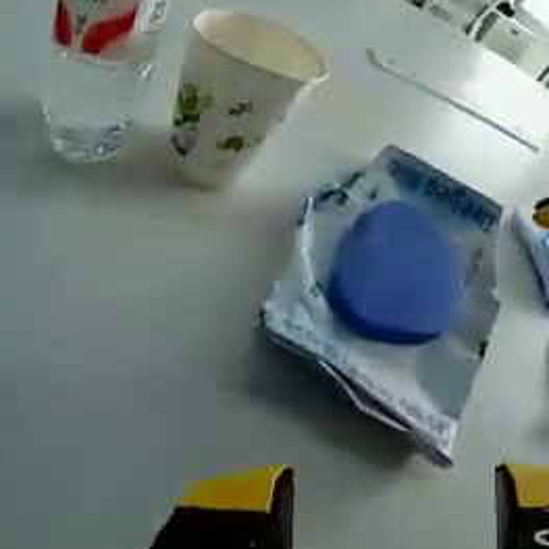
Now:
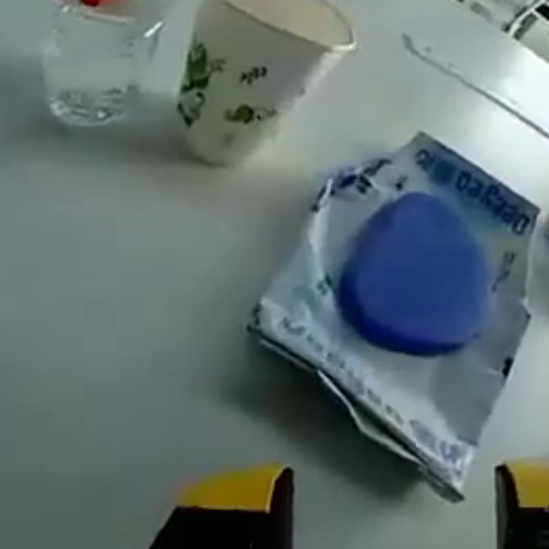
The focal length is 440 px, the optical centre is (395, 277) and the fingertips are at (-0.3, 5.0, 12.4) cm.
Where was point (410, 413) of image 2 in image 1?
[400, 393]
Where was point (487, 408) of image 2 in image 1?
[467, 387]
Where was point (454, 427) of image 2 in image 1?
[439, 404]
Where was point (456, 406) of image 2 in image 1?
[439, 387]
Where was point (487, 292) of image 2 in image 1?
[460, 285]
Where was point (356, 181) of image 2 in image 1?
[335, 195]
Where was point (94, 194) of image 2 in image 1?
[102, 221]
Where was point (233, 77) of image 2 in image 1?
[223, 112]
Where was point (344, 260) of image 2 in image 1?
[330, 266]
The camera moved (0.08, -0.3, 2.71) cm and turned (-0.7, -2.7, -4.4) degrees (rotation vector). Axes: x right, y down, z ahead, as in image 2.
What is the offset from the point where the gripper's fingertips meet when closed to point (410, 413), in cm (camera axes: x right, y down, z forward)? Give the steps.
Same point in image 1: (400, 393)
Lens distortion: small
With the camera's turn undone = (400, 393) rotated by (0.7, 2.7, 4.4) degrees = (412, 388)
Parallax in y = 388 - 413 = -25 px
Pixels from centre = 388 - 277 = 111 px
Depth = (focal length · move down - pixels from centre · move ahead) / parallax = (440 · (-0.3) - 111 · 2.71) / (-25) = (-132 - 300.81) / (-25) = -432.81 / (-25) = 17.3 cm
Right of the camera ≈ 0.6 cm
Down from the camera ≈ 5.5 cm
From the fingertips = (right, down, depth) - fingertips = (0.6, 5.5, 17.3) - (-0.3, 5.0, 12.4) = (0.9, 0.5, 4.9) cm
Between the fingers? no
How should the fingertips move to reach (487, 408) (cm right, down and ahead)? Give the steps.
Same point in image 1: (467, 387)
Lens distortion: too large to triangulate
Estimated depth ≈ 18.8 cm
Right of the camera ≈ 4.1 cm
Down from the camera ≈ 5.9 cm
From the fingertips = (right, down, depth) - fingertips = (4.1, 5.9, 18.8) - (-0.3, 5.0, 12.4) = (4.4, 0.9, 6.4) cm
Between the fingers? no
